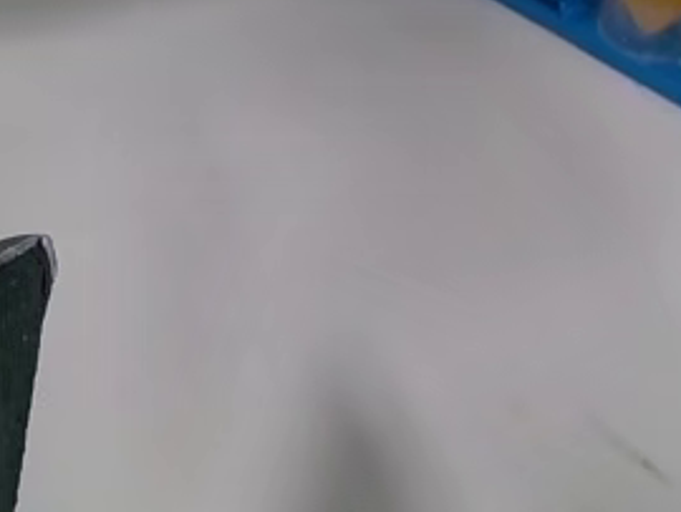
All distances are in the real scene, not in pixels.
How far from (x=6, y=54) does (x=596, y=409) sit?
16.0 cm

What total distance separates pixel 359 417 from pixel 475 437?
0.065 ft

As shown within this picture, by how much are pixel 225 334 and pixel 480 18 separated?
0.131 meters

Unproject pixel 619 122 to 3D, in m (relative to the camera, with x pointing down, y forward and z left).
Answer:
(-0.032, 0.242, -0.066)

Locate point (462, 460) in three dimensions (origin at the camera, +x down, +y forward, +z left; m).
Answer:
(0.034, 0.169, -0.020)

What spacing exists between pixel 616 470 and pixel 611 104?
0.356 ft

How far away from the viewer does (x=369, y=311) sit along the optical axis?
0.192 metres

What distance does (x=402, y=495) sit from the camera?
16.3cm

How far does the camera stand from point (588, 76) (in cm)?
25.5

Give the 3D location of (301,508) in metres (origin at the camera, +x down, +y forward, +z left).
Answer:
(0.040, 0.161, 0.007)

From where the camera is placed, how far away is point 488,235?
0.209 metres

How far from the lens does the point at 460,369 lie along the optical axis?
0.600ft

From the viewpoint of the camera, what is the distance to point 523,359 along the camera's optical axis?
0.185 m

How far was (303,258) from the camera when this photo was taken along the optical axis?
0.200 meters

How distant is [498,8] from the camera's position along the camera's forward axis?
0.907 feet

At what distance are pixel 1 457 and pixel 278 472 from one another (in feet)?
0.275

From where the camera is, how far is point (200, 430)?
16.9 centimetres
